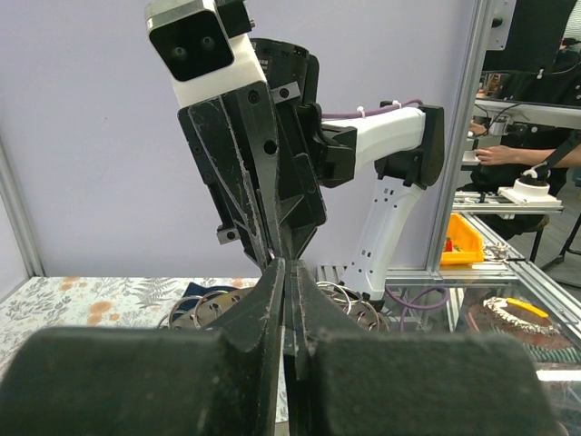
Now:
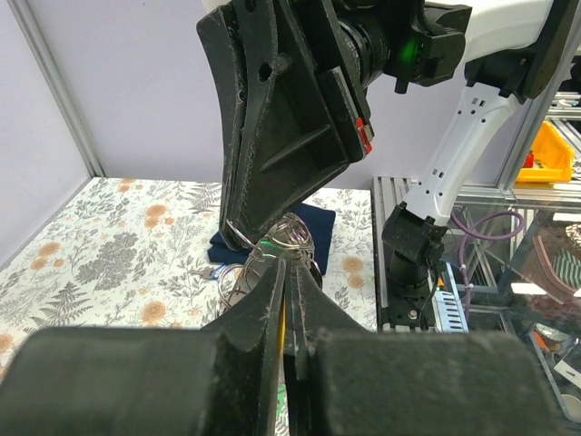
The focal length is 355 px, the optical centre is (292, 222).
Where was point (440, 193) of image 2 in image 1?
[371, 271]
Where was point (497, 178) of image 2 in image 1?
[425, 262]
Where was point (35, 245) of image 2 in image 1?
out of view
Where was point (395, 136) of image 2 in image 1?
[333, 228]
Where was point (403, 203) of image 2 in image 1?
[341, 282]
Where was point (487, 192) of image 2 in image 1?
[418, 274]
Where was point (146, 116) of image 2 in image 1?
[97, 215]
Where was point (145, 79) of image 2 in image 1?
[100, 181]
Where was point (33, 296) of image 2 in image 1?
out of view
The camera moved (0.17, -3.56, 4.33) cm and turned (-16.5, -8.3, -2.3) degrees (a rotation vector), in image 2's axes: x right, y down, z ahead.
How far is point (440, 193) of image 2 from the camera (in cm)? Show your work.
Match in image 1: (371, 271)
Lens distortion: small
Without the rotation = (371, 271) rotated by (16.5, 8.3, 2.3) degrees = (428, 172)
Disparity in y = 172 − 193 = -21 px
Pixels from centre = 172 − 222 = -50 px
Depth = (focal length × move down − pixels from centre × move ahead) / disparity = (355 × (-3.56) − (-50) × 4.33) / (-21) = (-1263.8 − (-216.5)) / (-21) = -1047.3 / (-21) = 49.9 cm
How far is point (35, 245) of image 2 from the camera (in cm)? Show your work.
Match in image 1: out of view, so can't triangulate
Estimated depth ≈ 71.8 cm
